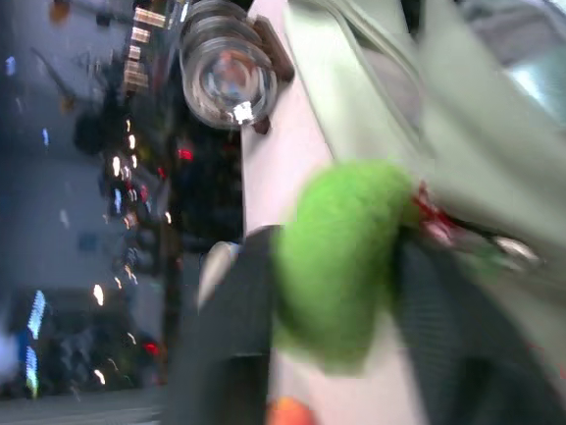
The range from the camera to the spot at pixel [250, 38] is 64.3 cm.
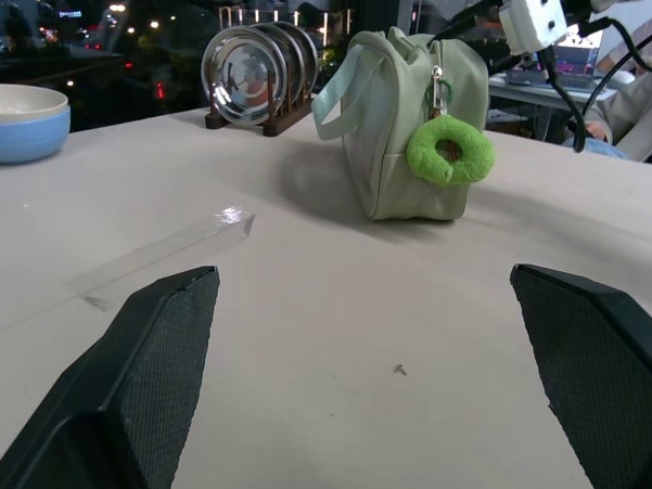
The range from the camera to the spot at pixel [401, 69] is 33.6 cm.
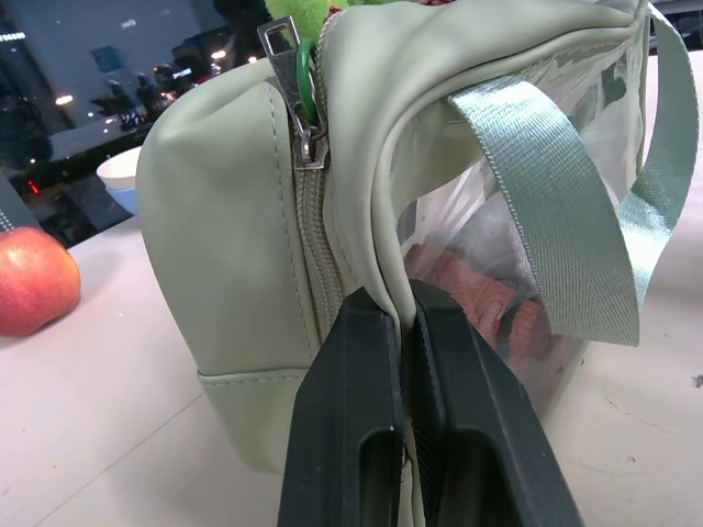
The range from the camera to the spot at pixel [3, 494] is 22.9 cm.
